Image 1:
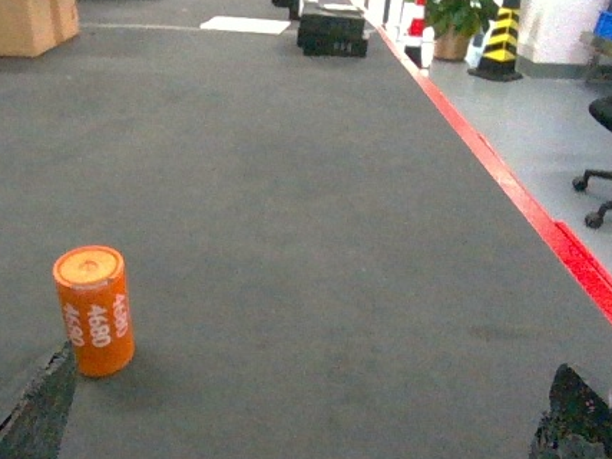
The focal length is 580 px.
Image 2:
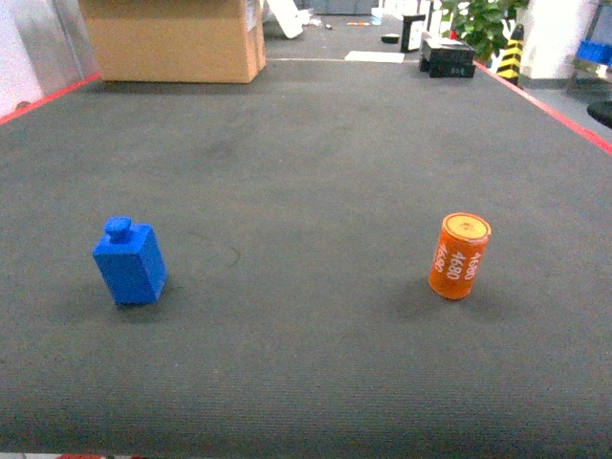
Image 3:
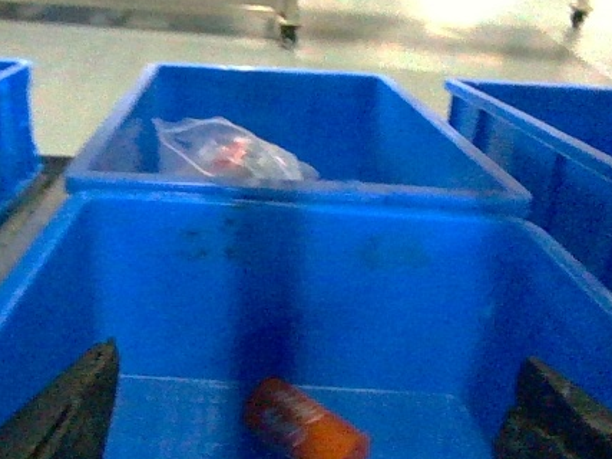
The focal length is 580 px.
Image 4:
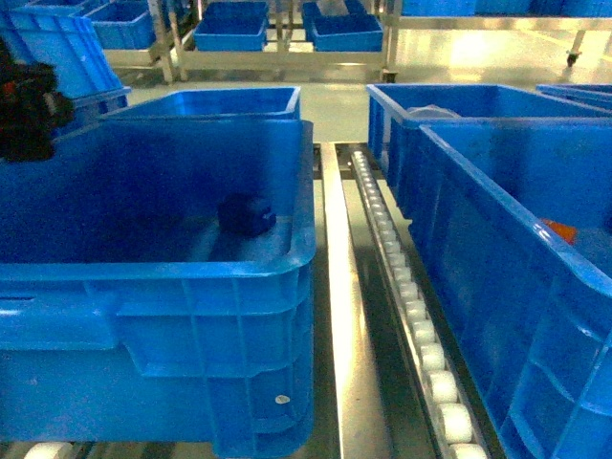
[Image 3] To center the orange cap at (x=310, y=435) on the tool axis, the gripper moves 3.5 cm right and 23.5 cm down.
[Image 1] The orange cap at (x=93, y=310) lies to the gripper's left.
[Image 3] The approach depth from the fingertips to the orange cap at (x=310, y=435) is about 18.7 cm.
